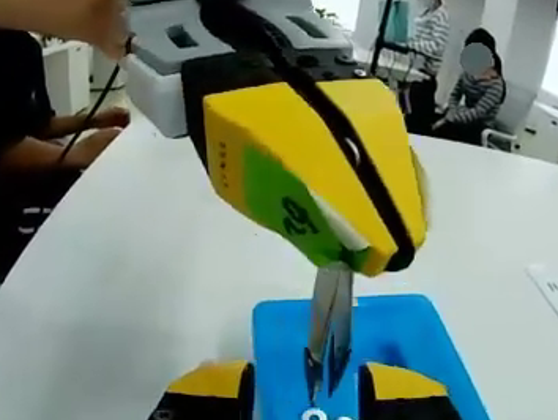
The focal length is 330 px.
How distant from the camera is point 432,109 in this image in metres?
2.161

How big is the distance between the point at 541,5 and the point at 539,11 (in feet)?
0.309

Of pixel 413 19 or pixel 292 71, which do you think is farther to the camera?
pixel 413 19

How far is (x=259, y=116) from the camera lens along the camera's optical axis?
0.218 feet

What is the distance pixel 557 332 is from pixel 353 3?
169.53 inches

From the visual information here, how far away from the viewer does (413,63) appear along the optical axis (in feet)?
6.317

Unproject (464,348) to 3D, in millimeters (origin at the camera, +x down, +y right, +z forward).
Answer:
(117, 153, 231)

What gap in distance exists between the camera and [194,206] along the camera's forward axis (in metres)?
0.372

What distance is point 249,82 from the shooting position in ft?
0.243

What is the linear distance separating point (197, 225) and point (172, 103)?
267 millimetres

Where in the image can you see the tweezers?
(331,311)

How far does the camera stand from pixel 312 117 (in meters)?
0.068

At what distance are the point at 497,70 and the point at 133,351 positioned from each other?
232.4 centimetres

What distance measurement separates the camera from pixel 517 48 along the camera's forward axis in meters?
2.840

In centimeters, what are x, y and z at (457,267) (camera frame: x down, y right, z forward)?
(6.3, 19.3, 32.0)

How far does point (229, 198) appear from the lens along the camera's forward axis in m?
0.082

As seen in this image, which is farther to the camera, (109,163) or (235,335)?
(109,163)

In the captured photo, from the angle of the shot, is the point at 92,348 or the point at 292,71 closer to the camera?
the point at 292,71
